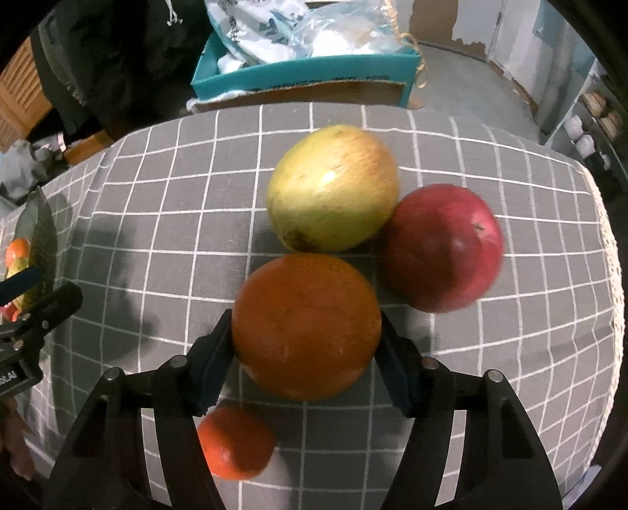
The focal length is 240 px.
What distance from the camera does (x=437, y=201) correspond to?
99 mm

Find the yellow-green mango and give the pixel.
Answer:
(334, 188)

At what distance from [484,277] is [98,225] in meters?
0.28

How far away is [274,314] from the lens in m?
0.08

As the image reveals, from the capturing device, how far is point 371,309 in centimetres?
8.8

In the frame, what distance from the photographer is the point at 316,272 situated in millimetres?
90

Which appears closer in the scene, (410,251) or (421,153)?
(410,251)

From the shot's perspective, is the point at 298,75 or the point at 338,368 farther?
the point at 298,75

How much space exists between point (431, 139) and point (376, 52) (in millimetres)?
246

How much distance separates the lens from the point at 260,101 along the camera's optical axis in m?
0.31

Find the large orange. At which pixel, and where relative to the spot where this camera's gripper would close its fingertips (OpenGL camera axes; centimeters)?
[306, 326], offset (0.0, 1.2, 5.0)

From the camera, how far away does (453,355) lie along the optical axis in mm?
126

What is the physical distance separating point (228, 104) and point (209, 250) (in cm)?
27.4

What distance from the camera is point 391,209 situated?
0.377 feet

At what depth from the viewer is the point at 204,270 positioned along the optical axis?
158mm

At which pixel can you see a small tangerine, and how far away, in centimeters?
[236,443], 8.8 centimeters

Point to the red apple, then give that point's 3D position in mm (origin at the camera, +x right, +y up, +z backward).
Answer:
(444, 247), at (60, 3, -91)

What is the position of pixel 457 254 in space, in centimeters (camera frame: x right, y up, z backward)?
(6.6, 0.0, -8.9)

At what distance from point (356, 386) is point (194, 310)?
11.6 centimetres

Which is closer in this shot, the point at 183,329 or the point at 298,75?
the point at 183,329

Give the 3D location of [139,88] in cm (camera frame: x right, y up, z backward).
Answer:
(-38.3, 38.7, -36.7)

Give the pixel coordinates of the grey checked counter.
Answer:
[157, 220]
